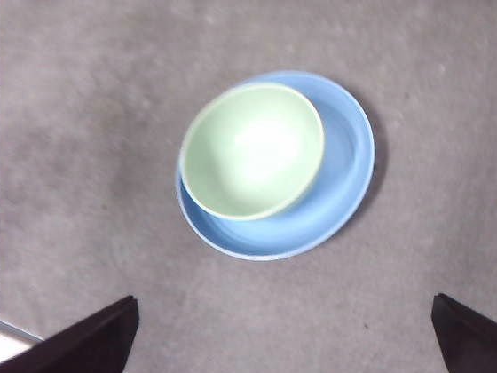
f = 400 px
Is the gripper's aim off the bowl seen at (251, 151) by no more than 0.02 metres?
No.
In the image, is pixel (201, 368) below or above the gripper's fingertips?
Below.
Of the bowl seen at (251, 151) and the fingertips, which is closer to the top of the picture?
The bowl seen at (251, 151).
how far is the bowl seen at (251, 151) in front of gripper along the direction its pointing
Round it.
31 centimetres.
